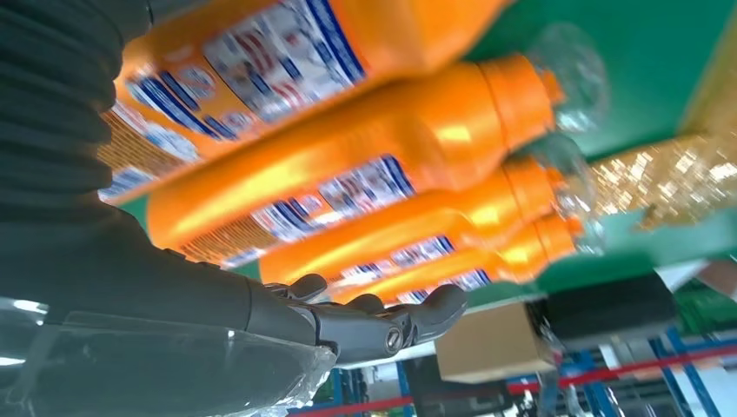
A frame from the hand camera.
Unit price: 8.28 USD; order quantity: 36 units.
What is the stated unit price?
The stated unit price is 8.28 USD.

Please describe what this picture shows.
A dark robotic hand is positioned beside a row of orange bottles with printed labels on a green surface, with a gold glittery item and a cluttered background nearby.

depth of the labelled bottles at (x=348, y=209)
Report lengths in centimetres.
27 centimetres

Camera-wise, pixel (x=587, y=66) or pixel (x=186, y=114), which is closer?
Pixel (x=186, y=114)

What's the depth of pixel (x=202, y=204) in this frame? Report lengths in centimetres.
25 centimetres

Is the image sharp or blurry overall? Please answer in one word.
Blurry

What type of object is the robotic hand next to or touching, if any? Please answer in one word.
Bottles

